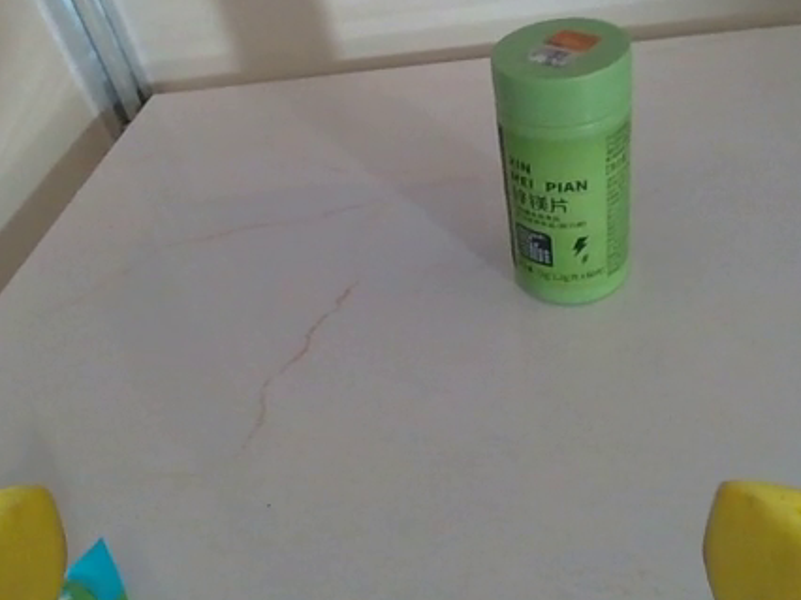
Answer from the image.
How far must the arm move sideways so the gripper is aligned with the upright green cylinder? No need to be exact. 7 centimetres right, approximately.
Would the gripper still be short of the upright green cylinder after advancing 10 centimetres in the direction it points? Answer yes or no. yes
